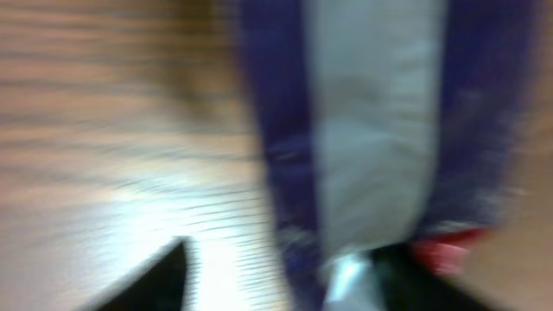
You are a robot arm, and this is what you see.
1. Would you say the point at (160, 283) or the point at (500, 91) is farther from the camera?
the point at (500, 91)
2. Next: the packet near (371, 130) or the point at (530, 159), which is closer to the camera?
the packet near (371, 130)
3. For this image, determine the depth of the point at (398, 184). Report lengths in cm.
18.5 cm
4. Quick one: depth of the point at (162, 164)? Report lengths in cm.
15.2 cm
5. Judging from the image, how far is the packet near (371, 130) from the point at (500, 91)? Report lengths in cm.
9.5 cm
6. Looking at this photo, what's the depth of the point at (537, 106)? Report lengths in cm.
20.1 cm
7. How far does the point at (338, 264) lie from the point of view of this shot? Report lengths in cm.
18.9 cm
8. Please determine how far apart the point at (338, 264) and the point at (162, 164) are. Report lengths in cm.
13.0 cm
